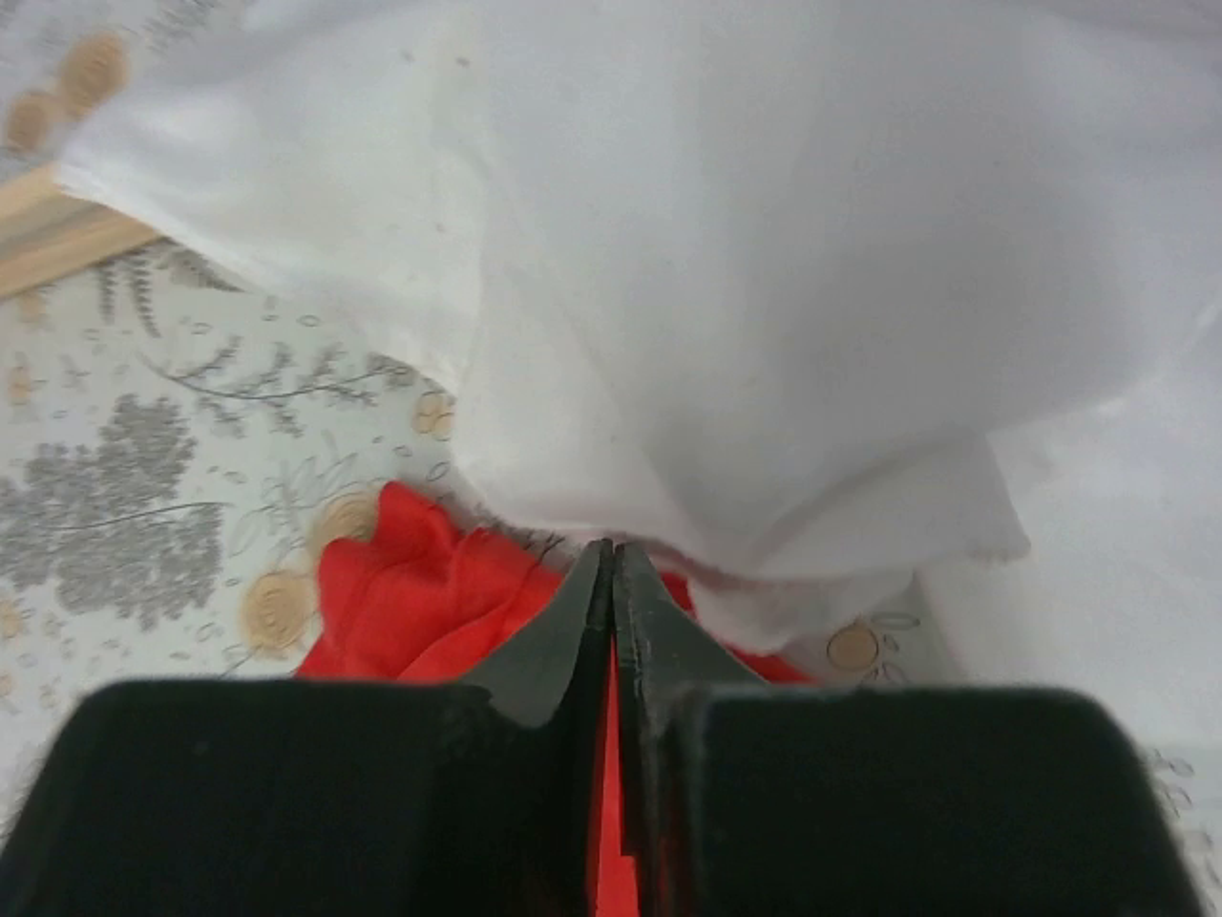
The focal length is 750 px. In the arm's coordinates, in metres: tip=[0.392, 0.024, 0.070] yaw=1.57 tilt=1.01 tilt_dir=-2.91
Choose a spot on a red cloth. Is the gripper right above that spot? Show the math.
Red cloth: pixel (422, 600)
Going straight down, the gripper lands at: (666, 556)
Error right in the image ≈ -0.074 m
Error up in the image ≈ -0.013 m
Image right, in the arm's axes = (cos(yaw), sin(yaw)) = (cos(1.57), sin(1.57)) = (0.001, 1.000)
Image up, in the arm's axes = (-sin(yaw), cos(yaw)) = (-1.000, 0.001)
Move = error right × image right + error up × image up = -0.074 × (0.001, 1.000) + (-0.013) × (-1.000, 0.001) = (0.013, -0.074) m
Goal = tip + move = (0.392, 0.024) + (0.013, -0.074) = (0.405, -0.050) m
Length of the move = √(0.013² + (-0.074)²) = 0.075 m
Lined up (within 0.02 m)? 0.075 ≥ 0.02, so no
